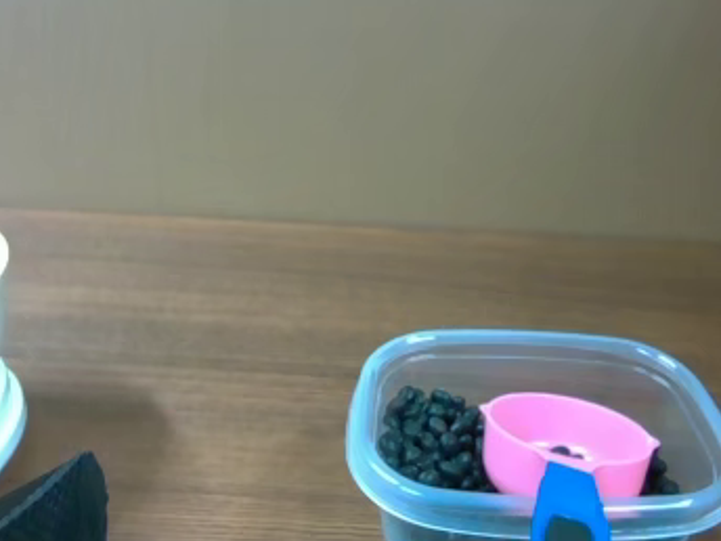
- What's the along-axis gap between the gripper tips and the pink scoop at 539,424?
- 19.3 cm forward.
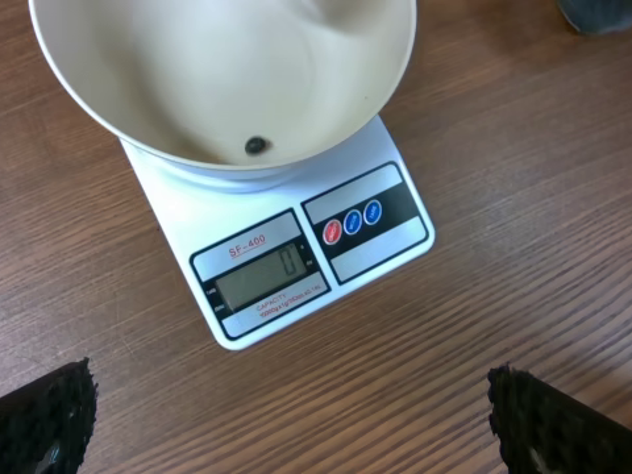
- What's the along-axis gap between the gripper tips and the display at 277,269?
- 14.9 cm forward.
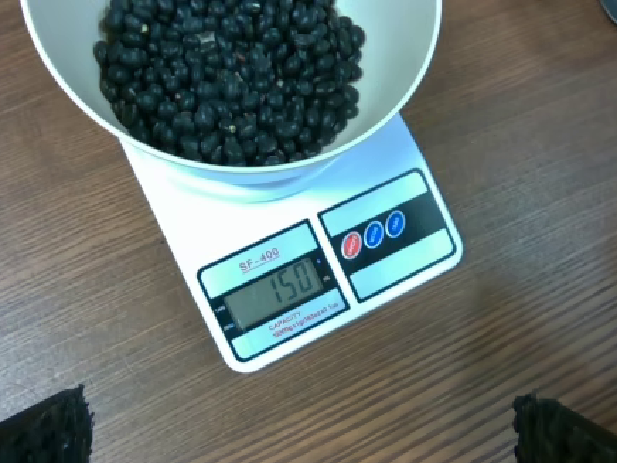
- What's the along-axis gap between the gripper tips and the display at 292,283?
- 15.1 cm forward.
